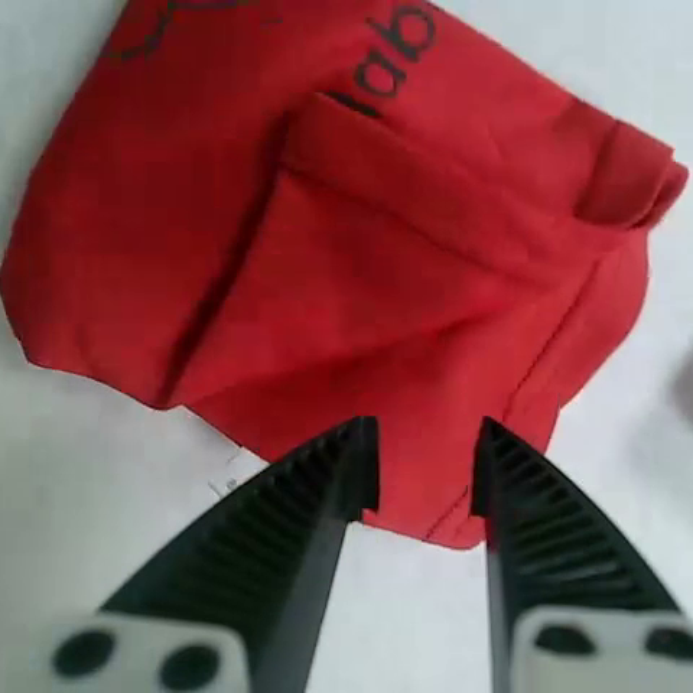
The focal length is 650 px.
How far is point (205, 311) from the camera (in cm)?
18.4
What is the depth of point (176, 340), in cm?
18.4
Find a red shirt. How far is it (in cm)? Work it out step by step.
Position in the image: (327, 262)
Endpoints: (70, 105), (603, 362)
Size in pixels = sqrt((603 - 70)^2 + (362 - 105)^2) = 592 px
Physical size ≈ 17.3 cm
Depth = focal length * physical size / size in pixels = 650 * 17.3 / 592 = 19.0 cm
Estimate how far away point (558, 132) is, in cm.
19.1
